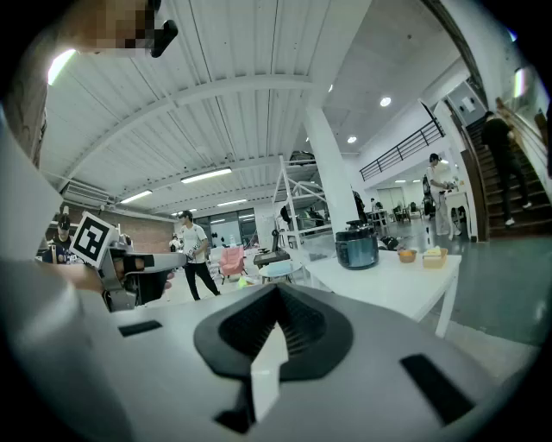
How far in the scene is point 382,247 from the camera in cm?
127.4

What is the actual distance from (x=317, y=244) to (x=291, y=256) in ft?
2.156

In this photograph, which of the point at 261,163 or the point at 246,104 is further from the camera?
the point at 261,163

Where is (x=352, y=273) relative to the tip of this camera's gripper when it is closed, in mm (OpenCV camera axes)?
(445, 266, 542)

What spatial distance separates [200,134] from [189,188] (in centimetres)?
251.6

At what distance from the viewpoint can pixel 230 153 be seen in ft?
8.537

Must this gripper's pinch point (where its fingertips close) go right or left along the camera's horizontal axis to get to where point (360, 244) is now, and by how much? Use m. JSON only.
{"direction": "right", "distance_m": 0.480}

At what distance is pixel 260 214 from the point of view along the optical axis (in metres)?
5.769

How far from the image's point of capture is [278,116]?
185.8 cm

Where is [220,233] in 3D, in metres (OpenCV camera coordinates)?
(-2.493, 0.718, 5.559)

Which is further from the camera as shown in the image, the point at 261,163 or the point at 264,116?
the point at 261,163

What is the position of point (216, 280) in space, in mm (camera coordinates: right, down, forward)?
(-1664, 1769, 3284)

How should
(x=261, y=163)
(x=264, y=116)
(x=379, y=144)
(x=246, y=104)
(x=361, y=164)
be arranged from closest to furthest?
(x=246, y=104) < (x=264, y=116) < (x=261, y=163) < (x=379, y=144) < (x=361, y=164)

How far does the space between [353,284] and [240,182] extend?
4.360m

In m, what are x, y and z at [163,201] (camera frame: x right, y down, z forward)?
(-4.397, -0.626, 4.138)

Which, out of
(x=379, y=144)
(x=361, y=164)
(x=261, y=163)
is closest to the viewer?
(x=261, y=163)

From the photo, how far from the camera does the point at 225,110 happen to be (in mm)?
1506

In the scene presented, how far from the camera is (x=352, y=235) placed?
2.205 feet

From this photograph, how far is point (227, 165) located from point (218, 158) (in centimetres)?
32.5

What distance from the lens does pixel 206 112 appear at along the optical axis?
144.8 centimetres

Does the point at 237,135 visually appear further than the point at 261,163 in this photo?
No

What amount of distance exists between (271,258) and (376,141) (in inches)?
309.76

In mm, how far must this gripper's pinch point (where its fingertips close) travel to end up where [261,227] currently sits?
5648

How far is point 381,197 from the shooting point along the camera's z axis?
6.117 metres

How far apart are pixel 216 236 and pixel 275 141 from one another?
185.77 inches

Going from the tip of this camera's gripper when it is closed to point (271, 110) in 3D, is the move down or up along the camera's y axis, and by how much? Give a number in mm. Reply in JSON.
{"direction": "up", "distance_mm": 1729}

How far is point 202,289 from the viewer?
281.0 centimetres
